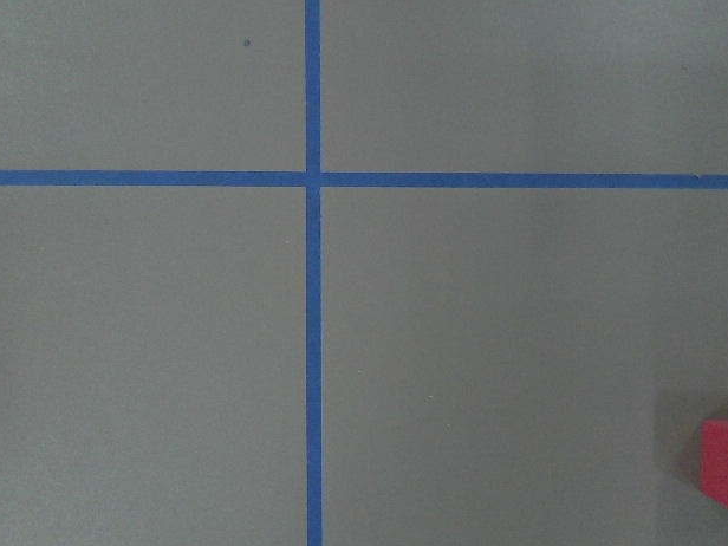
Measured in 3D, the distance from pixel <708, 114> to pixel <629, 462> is 250 mm.
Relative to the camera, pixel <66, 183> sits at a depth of 363 mm.
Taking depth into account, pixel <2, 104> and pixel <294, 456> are 303 mm apart.
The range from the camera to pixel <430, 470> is 372 mm.
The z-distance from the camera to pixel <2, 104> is 363 mm.
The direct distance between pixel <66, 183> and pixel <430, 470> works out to 309 mm.
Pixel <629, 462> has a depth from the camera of 377 mm.
